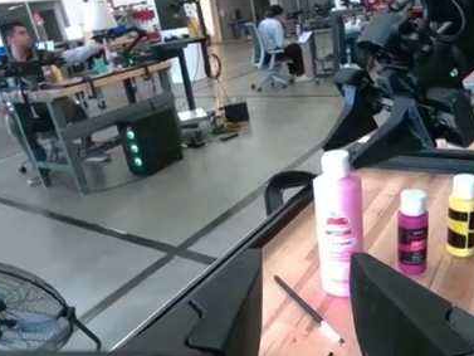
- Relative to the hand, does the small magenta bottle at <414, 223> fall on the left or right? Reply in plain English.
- Relative to the end effector, the small magenta bottle at <414, 223> falls on the right.
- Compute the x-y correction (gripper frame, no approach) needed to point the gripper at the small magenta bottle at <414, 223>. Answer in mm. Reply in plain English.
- The alignment correction needed for the small magenta bottle at <414, 223> in the end effector's frame is 148 millimetres to the right and 116 millimetres down.
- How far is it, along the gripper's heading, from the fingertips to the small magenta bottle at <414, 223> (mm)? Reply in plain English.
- Depth-wise, along the approach, the small magenta bottle at <414, 223> lies in front of the fingers by 321 millimetres.
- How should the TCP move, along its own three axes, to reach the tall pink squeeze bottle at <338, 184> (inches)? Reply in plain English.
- In the end effector's own frame, reaching the tall pink squeeze bottle at <338, 184> takes a move of 2.2 inches to the right, 2.5 inches down and 11.5 inches forward.
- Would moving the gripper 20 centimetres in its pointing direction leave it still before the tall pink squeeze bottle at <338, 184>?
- Yep.
